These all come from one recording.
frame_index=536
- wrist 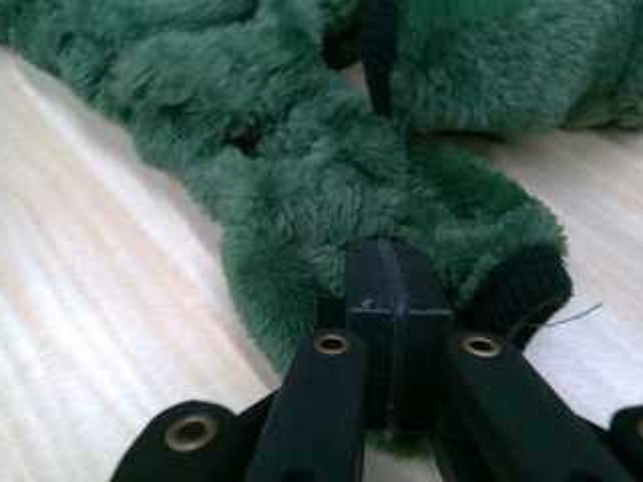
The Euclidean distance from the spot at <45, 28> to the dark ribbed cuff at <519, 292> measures 0.153 meters.
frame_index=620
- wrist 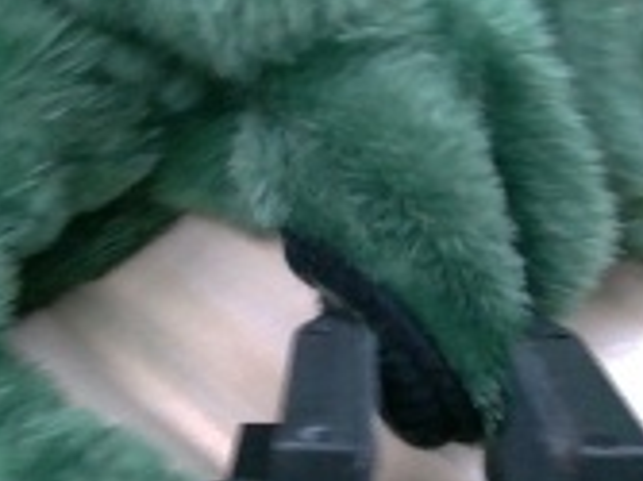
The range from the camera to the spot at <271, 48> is 0.102 meters.
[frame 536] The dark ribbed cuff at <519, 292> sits 0.081 meters from the camera.
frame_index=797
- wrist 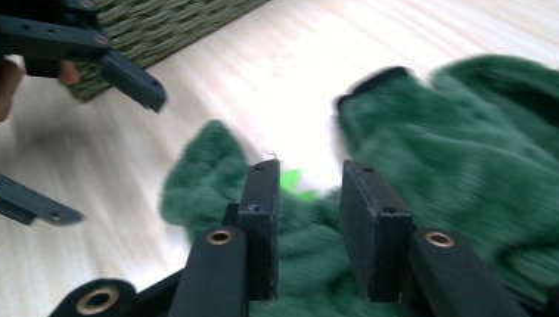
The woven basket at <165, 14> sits 0.260 meters from the camera.
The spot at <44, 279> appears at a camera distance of 0.192 meters.
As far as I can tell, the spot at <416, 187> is 0.144 meters from the camera.
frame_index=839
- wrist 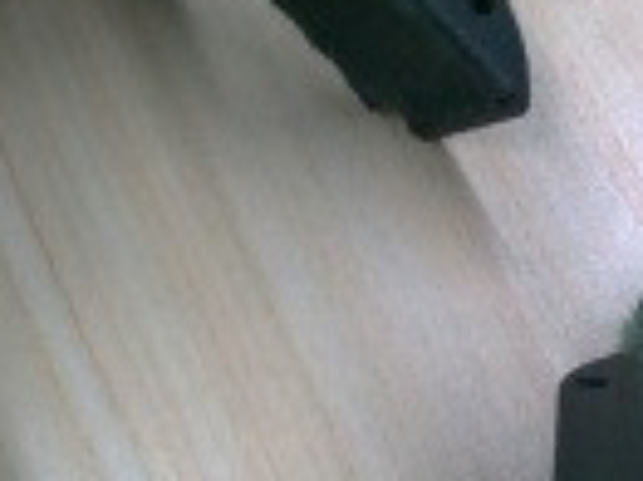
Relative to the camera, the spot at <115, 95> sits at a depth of 0.149 meters.
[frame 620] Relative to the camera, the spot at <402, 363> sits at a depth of 0.096 meters.
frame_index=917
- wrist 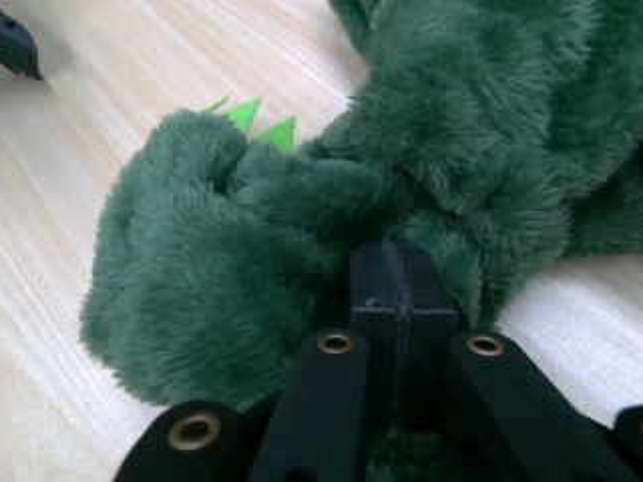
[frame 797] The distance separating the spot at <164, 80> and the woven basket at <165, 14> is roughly 0.053 meters.
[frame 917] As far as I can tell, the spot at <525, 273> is 0.103 meters from the camera.
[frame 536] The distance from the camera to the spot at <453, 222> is 0.098 meters.
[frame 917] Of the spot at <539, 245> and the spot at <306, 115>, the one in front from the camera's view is the spot at <539, 245>.
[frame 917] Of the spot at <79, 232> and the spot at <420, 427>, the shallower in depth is the spot at <420, 427>.
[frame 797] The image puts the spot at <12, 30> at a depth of 0.156 meters.
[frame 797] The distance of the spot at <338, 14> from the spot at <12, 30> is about 0.233 meters.
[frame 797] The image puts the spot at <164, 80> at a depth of 0.271 meters.
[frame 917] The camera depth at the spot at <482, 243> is 0.101 meters.
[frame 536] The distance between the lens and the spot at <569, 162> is 0.126 meters.
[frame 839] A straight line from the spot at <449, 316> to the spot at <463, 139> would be 0.024 meters long.
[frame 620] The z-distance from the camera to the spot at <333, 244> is 0.103 meters.
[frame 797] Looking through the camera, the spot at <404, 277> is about 0.071 meters away.
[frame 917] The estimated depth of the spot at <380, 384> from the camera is 0.076 meters.
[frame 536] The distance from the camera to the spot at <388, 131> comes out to 0.107 meters.
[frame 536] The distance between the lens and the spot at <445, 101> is 0.097 meters.
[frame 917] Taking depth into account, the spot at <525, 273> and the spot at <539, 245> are 0.008 meters apart.
